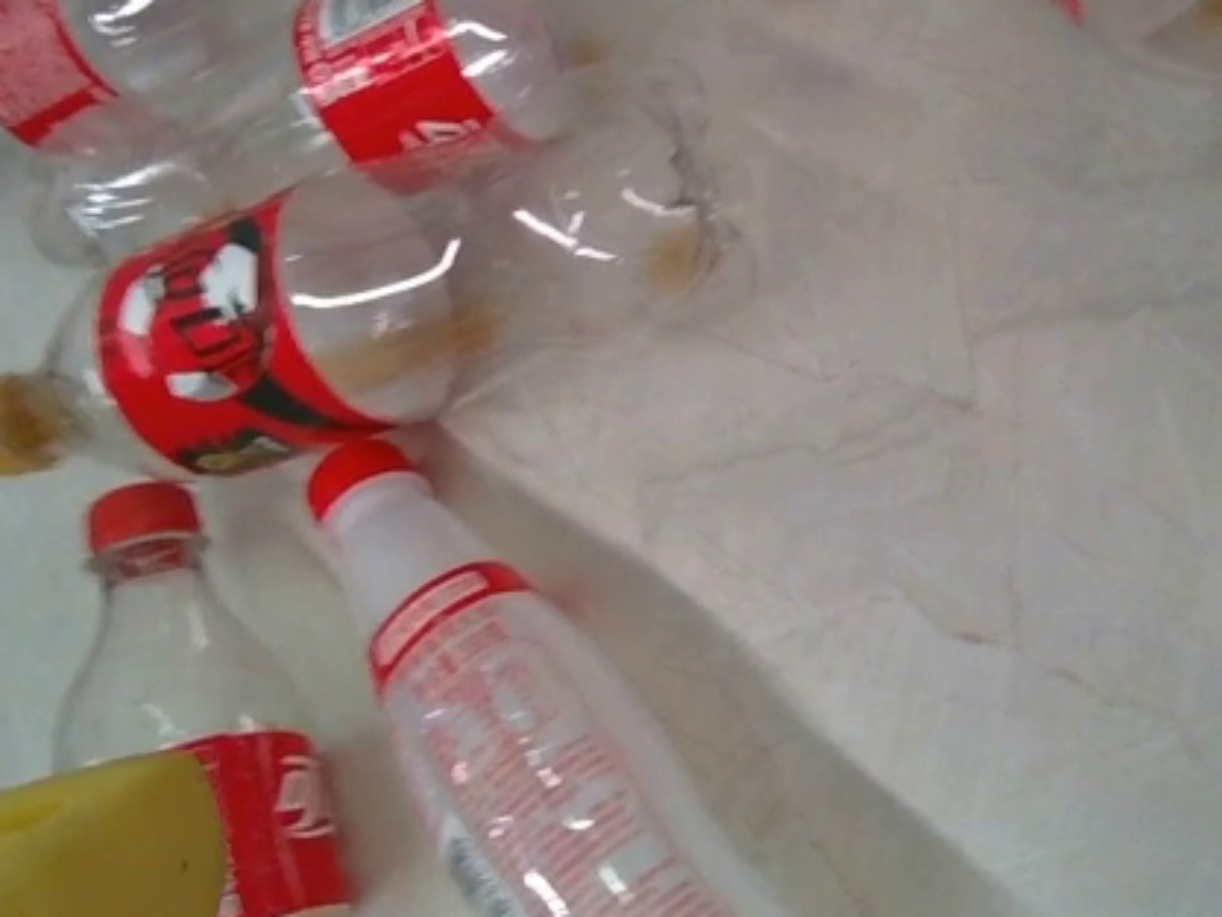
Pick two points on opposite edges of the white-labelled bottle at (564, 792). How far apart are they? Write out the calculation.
True size ≈ 5.1 cm
Edges: (452, 875), (655, 726)
Size in the image = √((655 − 452)² + (875 − 726)²) = 252 px
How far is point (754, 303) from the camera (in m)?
0.304
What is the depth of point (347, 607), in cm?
32.9
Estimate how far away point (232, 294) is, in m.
0.283
